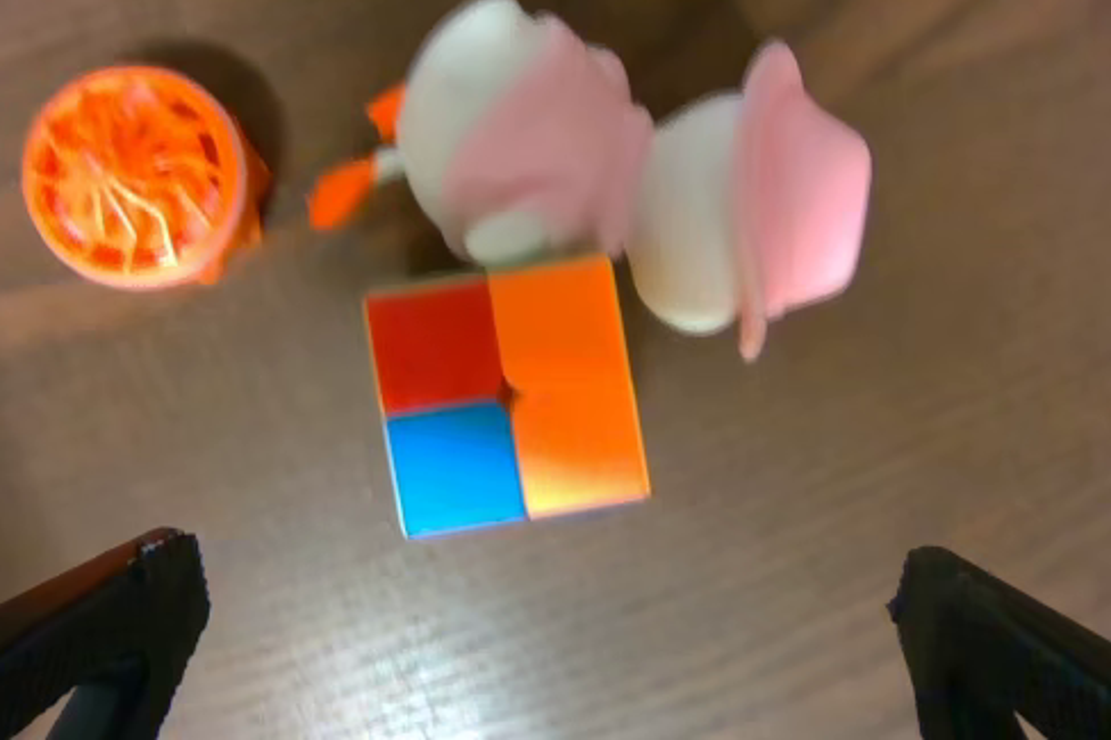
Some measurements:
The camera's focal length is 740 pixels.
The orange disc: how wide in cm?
Roughly 5.2 cm.
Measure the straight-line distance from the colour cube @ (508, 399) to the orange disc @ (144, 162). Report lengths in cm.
approx 10.3 cm
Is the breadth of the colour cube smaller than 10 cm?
yep
